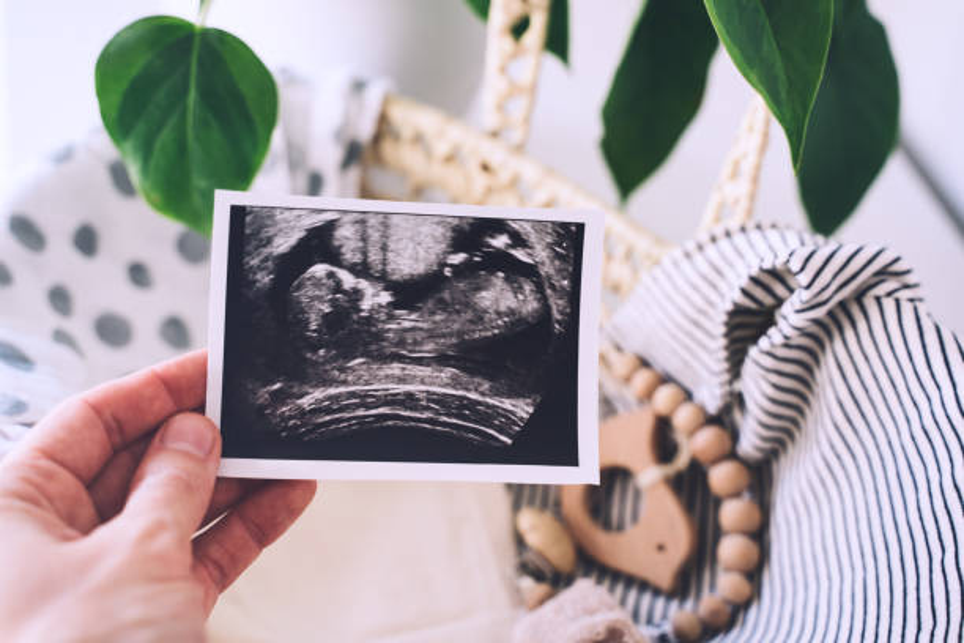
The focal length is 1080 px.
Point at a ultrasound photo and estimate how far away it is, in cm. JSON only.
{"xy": [400, 338], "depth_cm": 32.4}
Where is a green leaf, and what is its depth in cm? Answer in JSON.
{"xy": [185, 112], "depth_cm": 36.2}
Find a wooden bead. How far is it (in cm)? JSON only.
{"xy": [547, 538], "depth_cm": 41.5}
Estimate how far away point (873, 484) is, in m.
0.332
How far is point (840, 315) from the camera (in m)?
0.349
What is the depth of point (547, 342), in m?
0.329
